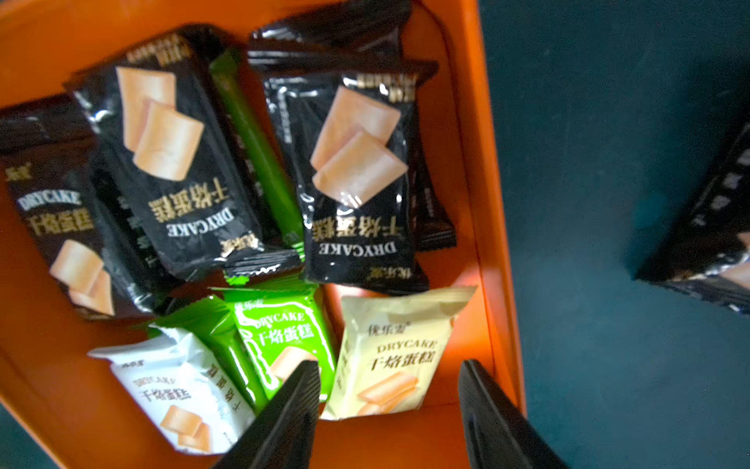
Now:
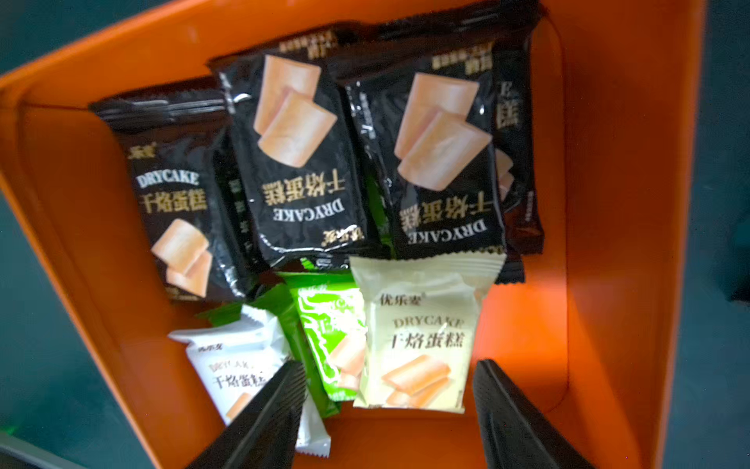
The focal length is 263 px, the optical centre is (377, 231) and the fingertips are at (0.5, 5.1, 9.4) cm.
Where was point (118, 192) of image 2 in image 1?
[1, 216]
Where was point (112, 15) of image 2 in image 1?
out of view
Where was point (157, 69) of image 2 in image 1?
[19, 86]
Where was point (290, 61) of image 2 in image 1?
[141, 70]
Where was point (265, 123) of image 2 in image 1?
[135, 138]
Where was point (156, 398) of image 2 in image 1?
[77, 417]
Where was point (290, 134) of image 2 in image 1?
[163, 147]
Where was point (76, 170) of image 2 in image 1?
out of view
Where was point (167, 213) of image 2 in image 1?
[56, 235]
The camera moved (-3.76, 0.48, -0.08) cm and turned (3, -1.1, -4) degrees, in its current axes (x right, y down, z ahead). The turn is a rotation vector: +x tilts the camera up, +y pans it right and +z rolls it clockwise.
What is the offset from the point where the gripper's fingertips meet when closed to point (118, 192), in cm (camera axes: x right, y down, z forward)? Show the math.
Same point in image 1: (1, 216)
Lens distortion: small
Without the rotation = (1, 216) rotated by (-3, 1.1, 4) degrees = (19, 205)
Parallax in x = 19 - 118 = -99 px
Pixels from centre = 19 - 377 = -358 px
Depth = (focal length × move right - pixels from centre × move ahead) / parallax = (263 × (-3.76) - (-358) × (-0.08)) / (-99) = (-988.88 - 28.64) / (-99) = -1017.52 / (-99) = 10.3 cm
Right of the camera = (x - centre x) × depth / focal length = (118 - 377) × 10.3 / 263 = -10.1 cm
Down from the camera = (y - centre y) × depth / focal length = (192 - 231) × 10.3 / 263 = -1.5 cm
From the fingertips = (right, down, depth) - fingertips = (-10.1, -1.5, 10.3) - (0.5, 5.1, 9.4) = (-10.6, -6.6, 0.9) cm
Between the fingers? no
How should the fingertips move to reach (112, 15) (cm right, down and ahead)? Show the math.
Same point in image 1: out of view, so can't triangulate
Estimated depth ≈ 12.7 cm
Right of the camera ≈ -12.9 cm
Down from the camera ≈ -9.7 cm
From the fingertips = (right, down, depth) - fingertips = (-12.9, -9.7, 12.7) - (0.5, 5.1, 9.4) = (-13.4, -14.8, 3.3) cm
Between the fingers? no
